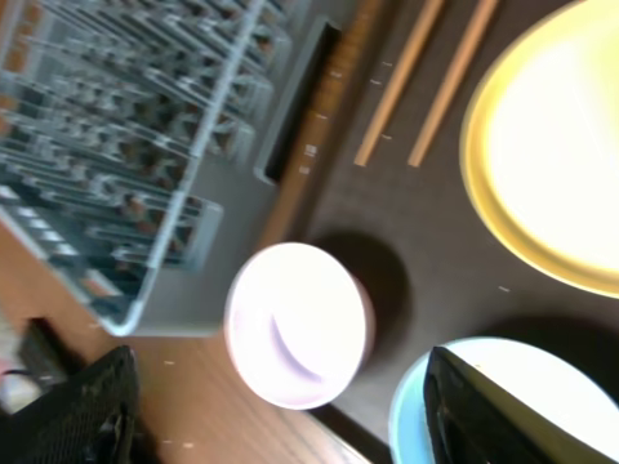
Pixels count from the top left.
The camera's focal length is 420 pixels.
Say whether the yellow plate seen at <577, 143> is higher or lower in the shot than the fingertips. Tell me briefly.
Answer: The yellow plate seen at <577, 143> is higher in the shot.
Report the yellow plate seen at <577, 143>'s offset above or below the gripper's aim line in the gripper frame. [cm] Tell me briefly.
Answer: Estimate: 1.3 centimeters up.
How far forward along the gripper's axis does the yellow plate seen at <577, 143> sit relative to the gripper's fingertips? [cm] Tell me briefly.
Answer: Roughly 18.8 centimeters ahead of the tips.
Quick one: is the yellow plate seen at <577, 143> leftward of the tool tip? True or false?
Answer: false
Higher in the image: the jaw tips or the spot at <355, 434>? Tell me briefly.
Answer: The jaw tips are higher in the image.
